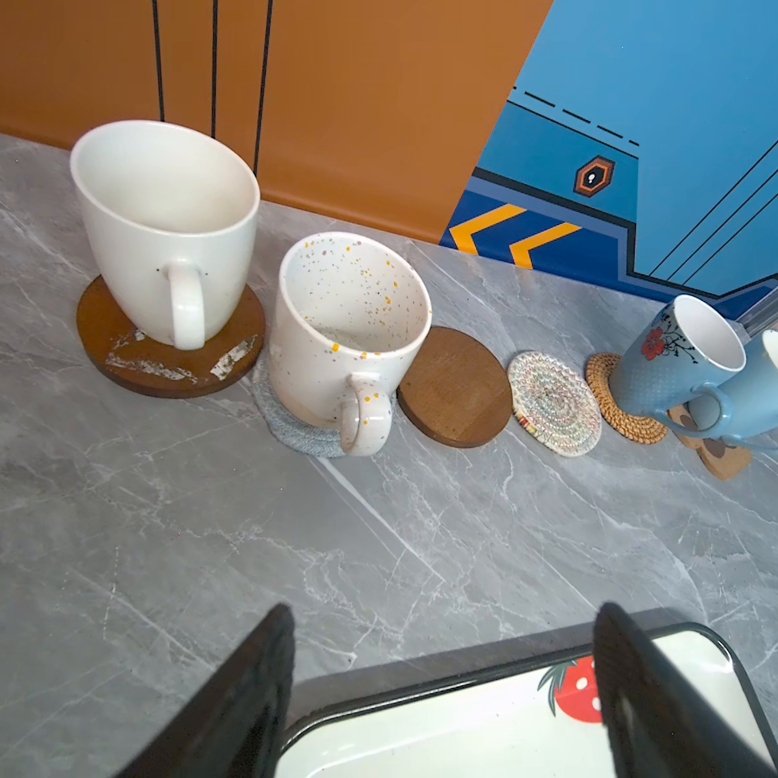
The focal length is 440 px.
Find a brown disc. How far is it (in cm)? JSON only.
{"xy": [456, 398], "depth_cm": 36.2}
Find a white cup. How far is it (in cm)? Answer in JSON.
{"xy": [166, 187], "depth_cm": 25.6}
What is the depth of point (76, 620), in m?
0.21
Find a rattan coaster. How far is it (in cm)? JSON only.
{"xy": [555, 403], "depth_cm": 41.6}
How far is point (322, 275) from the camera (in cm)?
28.6
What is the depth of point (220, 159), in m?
0.25
